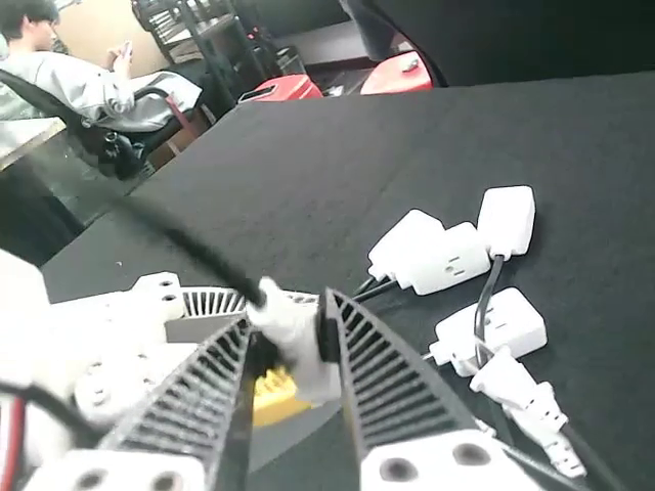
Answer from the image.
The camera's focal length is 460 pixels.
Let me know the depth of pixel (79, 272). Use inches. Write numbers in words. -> nineteen inches
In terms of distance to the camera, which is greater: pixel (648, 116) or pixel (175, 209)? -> pixel (175, 209)
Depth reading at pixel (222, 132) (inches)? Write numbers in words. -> twenty-four inches
